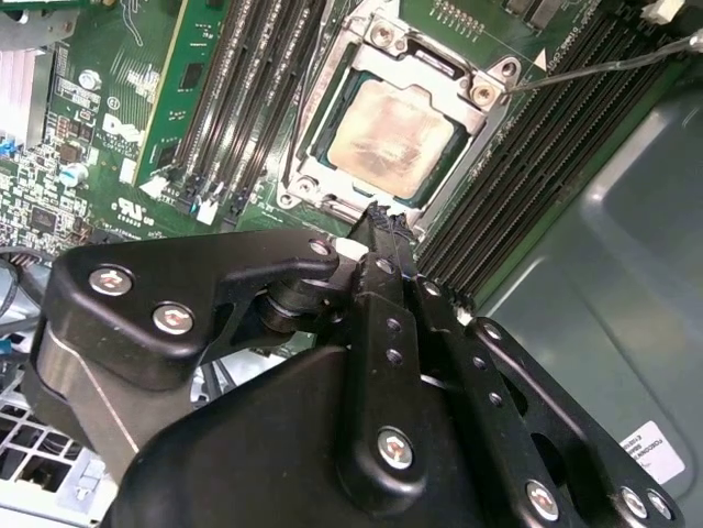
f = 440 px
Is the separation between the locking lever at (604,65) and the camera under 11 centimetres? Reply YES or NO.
NO
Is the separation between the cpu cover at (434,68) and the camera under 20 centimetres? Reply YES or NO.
YES
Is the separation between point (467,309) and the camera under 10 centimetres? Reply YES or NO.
NO
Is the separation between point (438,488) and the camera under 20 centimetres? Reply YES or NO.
YES
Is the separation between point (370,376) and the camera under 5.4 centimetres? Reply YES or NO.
NO
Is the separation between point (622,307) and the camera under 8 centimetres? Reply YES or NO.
NO
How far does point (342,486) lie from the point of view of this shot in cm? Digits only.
6.0
